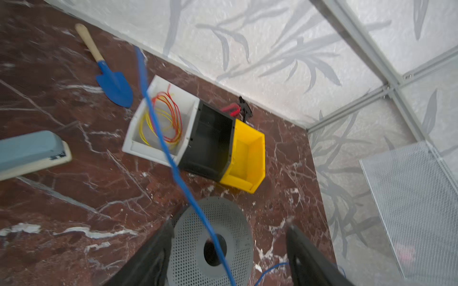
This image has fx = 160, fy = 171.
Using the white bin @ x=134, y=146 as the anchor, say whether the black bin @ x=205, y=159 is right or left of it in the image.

Right.

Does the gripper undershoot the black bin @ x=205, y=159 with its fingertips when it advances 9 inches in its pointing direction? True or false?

True.

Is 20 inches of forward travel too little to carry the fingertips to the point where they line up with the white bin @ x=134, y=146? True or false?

False.

